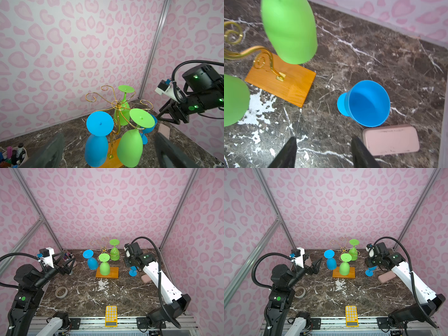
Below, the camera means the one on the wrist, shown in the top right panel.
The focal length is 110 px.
Question: Which would the camera see as farther away: the pink case at 390,140 or the point at 371,26? Reply in plain English.
Answer: The point at 371,26 is deeper.

Question: Tell me how far it is between the pink case at 390,140 and the marble table at 353,43. Report lengths in cm. Reply in plain English.
Answer: The distance is about 33.0 centimeters.

Question: Depth to the marble table at 353,43, please. Report lengths in cm. Reply in plain English.
Answer: It's about 42.4 centimeters away.

Question: From the camera, how far is the point at 228,160? Report lengths in cm. Reply in plain English.
Answer: Roughly 29.4 centimeters.

Question: Check which of the point at 340,49 and the point at 273,103 is farther from the camera. Reply in plain English.
Answer: Probably the point at 340,49.

